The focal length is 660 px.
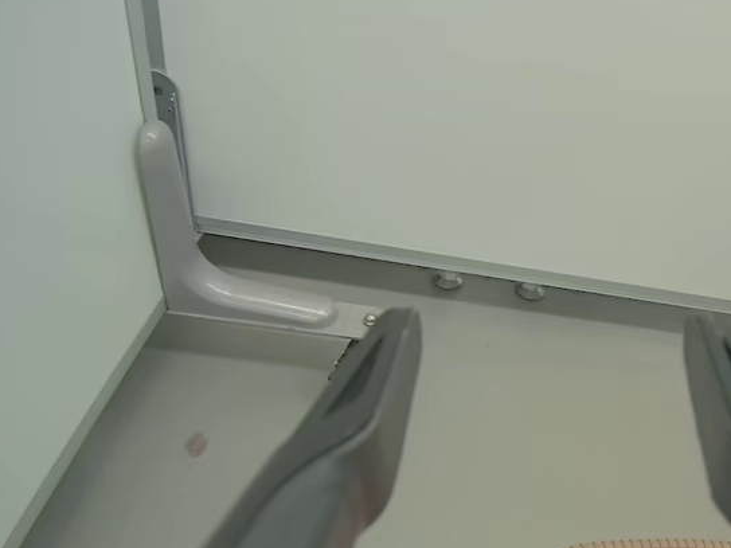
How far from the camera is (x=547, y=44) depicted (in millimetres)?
595

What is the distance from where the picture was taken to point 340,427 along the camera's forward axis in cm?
8.4

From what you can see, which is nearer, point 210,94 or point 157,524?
point 157,524

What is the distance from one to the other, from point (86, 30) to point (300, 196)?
0.299 metres

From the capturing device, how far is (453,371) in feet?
2.390

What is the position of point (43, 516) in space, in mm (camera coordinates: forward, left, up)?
(598, 256, -198)

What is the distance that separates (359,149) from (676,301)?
0.416 m

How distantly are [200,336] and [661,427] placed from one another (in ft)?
1.673

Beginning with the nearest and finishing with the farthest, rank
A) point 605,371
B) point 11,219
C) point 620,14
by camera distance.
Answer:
point 11,219, point 620,14, point 605,371

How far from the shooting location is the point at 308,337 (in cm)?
76.0

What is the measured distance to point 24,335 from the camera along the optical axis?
472mm

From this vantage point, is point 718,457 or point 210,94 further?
point 210,94

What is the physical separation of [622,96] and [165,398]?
537 mm

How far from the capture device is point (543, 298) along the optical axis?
83.2cm

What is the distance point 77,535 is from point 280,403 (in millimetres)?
198

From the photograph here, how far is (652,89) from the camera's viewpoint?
23.50 inches

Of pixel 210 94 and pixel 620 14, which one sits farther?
pixel 210 94

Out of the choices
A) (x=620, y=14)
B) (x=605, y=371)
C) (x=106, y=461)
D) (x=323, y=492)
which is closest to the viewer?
(x=323, y=492)

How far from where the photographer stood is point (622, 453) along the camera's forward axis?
641 mm

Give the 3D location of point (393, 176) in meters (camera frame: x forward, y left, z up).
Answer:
(0.713, -0.033, 0.105)

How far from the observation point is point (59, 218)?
49.0 cm

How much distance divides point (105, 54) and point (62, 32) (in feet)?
0.175

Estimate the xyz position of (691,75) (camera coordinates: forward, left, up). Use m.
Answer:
(0.581, -0.310, 0.195)
